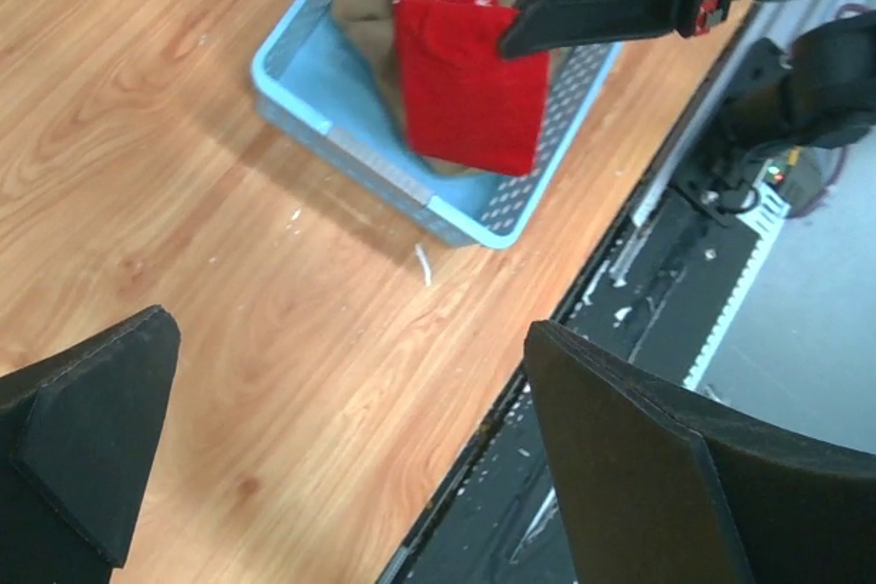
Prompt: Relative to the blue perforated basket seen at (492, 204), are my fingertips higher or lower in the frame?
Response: lower

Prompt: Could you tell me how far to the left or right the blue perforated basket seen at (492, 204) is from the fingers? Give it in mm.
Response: 107 to the right

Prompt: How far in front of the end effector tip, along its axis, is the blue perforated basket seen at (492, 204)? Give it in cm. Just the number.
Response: 25.4

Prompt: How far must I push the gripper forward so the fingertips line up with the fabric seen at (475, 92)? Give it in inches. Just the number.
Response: 8.1

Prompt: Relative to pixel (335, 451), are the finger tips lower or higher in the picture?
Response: higher

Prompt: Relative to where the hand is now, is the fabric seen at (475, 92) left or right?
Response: right

